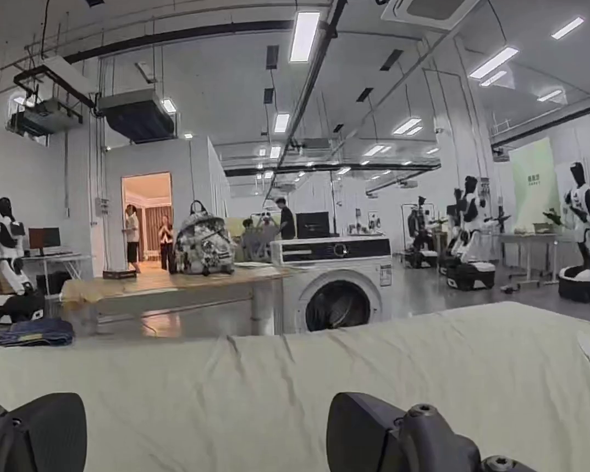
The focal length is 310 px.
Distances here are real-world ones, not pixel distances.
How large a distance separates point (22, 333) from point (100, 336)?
0.270m

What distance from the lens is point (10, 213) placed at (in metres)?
2.574

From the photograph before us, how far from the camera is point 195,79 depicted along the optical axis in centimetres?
726.2

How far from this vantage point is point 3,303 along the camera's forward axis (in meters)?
2.322

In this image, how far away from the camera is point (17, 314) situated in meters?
2.403

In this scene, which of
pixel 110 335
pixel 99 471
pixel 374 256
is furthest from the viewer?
pixel 374 256

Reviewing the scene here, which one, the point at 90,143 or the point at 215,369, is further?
the point at 90,143

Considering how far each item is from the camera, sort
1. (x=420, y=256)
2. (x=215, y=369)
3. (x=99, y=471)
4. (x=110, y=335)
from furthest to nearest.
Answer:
(x=420, y=256) → (x=110, y=335) → (x=215, y=369) → (x=99, y=471)

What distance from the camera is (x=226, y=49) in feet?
20.693

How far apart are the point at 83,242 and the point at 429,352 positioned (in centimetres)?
615.6

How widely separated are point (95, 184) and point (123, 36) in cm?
311.2

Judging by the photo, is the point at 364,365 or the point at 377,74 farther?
the point at 377,74

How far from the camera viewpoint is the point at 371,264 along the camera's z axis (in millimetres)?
1589

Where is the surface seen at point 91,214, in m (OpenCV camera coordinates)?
(-3.928, -0.469, 5.190)

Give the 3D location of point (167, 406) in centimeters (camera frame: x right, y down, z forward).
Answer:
(-22.1, 32.3, 49.3)

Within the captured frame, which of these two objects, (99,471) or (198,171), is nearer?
(99,471)

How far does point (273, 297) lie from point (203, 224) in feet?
1.640

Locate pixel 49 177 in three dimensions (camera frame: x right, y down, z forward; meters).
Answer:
(-4.755, -1.266, 4.790)

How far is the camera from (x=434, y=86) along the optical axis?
6495mm

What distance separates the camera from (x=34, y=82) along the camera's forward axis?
3638 millimetres

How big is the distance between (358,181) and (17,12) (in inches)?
338.11

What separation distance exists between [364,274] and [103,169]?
6275mm

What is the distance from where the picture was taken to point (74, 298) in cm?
77.3
